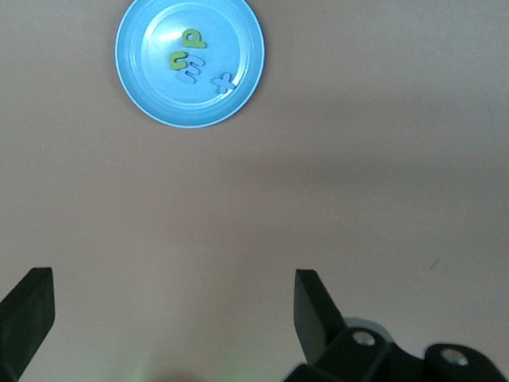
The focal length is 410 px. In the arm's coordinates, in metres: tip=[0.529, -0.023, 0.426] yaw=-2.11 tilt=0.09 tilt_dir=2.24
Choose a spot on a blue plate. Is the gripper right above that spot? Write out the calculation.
Blue plate: pixel (151, 83)
Spot straight below the gripper: (202, 128)
Error right in the picture ≈ -0.070 m
Error up in the picture ≈ 0.066 m
Picture right, in the arm's axes = (cos(yaw), sin(yaw)) = (cos(-2.11), sin(-2.11)) = (-0.513, -0.858)
Picture up, in the arm's axes = (-sin(yaw), cos(yaw)) = (0.858, -0.513)
Move = error right * picture right + error up * picture up = -0.070 * (-0.513, -0.858) + 0.066 * (0.858, -0.513) = (0.093, 0.026) m
Goal = tip + move = (0.529, -0.023) + (0.093, 0.026) = (0.622, 0.003) m
Distance to move = sqrt(0.093^2 + 0.026^2) = 0.097 m
Lined up (within 0.02 m)? 0.097 >= 0.02, so no
